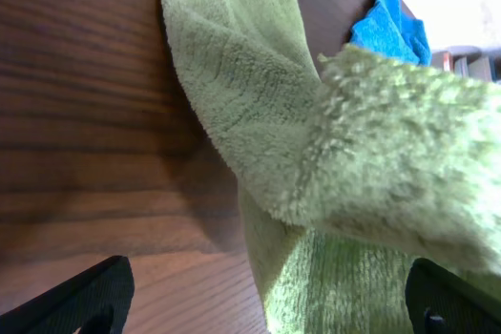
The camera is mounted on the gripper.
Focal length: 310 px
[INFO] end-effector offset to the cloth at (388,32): 160 millimetres right / 47 millimetres up / 369 millimetres forward
